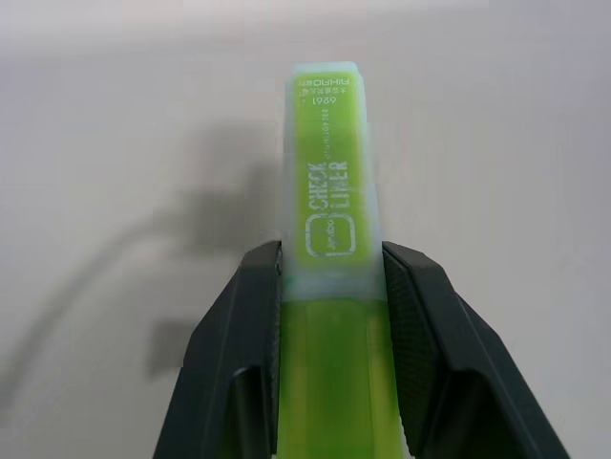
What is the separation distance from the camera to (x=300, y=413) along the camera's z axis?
0.077 meters

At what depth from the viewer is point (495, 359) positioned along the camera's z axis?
62mm

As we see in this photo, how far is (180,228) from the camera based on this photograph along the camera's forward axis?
0.486 ft

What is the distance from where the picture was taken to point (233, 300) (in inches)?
2.76

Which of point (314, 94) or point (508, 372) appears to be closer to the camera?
point (508, 372)

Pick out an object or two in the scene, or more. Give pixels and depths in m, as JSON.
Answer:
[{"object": "green marker", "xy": [328, 250], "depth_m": 0.090}]

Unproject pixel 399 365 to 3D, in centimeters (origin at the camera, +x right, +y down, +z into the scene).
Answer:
(2.0, 2.8, 7.7)

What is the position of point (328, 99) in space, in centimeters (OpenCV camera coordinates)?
(0.8, -4.1, 11.6)

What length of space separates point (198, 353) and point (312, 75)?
96mm

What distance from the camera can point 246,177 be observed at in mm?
154

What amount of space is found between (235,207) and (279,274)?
0.232ft

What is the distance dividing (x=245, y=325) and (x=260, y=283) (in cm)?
1.1

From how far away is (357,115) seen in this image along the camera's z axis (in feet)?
0.373

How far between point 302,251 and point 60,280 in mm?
104

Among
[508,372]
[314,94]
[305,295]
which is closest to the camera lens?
[508,372]

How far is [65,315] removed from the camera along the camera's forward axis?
0.436 ft

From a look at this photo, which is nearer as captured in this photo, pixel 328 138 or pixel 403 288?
pixel 403 288

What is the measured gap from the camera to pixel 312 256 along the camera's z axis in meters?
0.090
